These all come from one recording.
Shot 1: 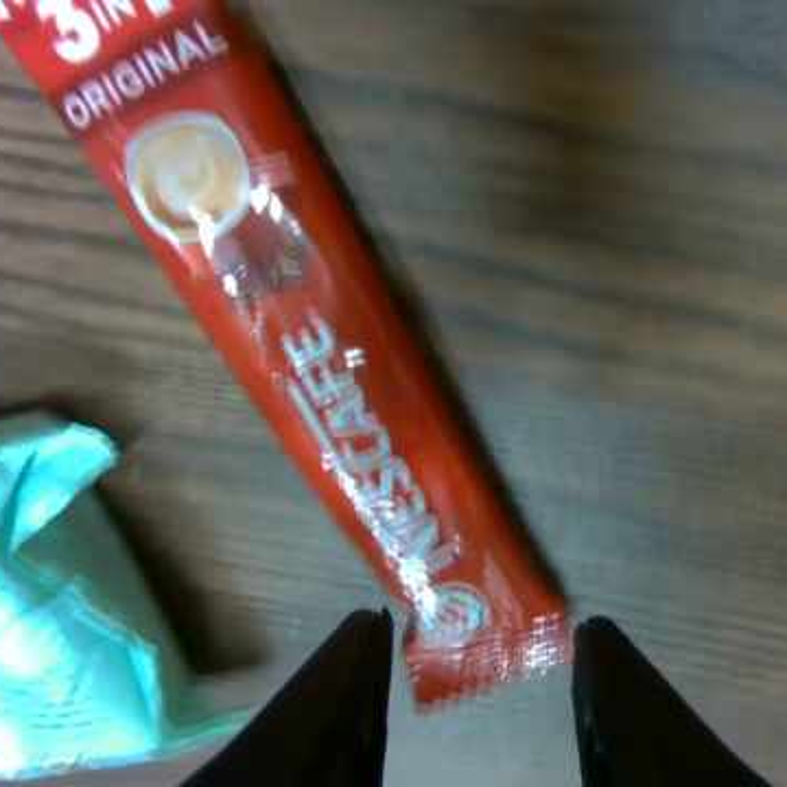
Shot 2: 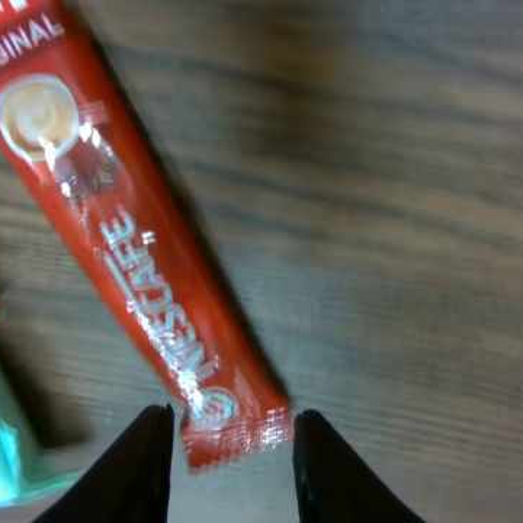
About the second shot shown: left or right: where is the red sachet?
left
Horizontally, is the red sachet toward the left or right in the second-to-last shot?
left
